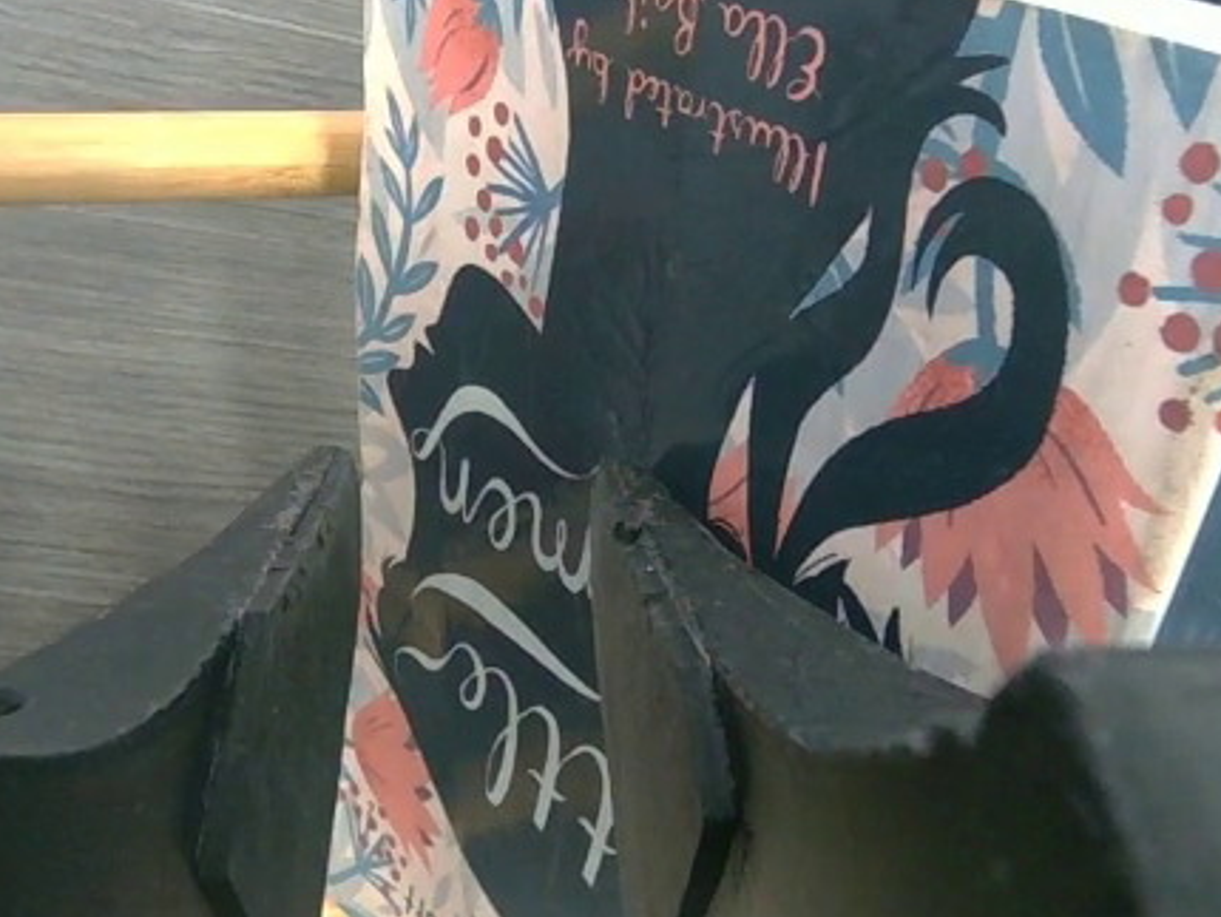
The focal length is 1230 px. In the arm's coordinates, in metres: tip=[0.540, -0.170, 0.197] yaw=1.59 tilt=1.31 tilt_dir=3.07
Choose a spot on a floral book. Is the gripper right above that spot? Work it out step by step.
Floral book: at (858, 211)
Spot straight below the gripper: (456, 496)
Gap right in the image: about 0.014 m
Gap up in the image: about 0.008 m
Image right, in the arm's axes = (cos(yaw), sin(yaw)) = (cos(1.59), sin(1.59)) = (-0.019, 1.000)
Image up, in the arm's axes = (-sin(yaw), cos(yaw)) = (-1.000, -0.019)
Move = gap right * image right + gap up * image up = 0.014 * (-0.019, 1.000) + 0.008 * (-1.000, -0.019) = (-0.008, 0.014) m
New position = tip + move = (0.540, -0.170) + (-0.008, 0.014) = (0.532, -0.156) m
Distance to move = sqrt((-0.008)^2 + 0.014^2) = 0.016 m
Lined up (within 0.02 m)? 0.016 < 0.02, so yes
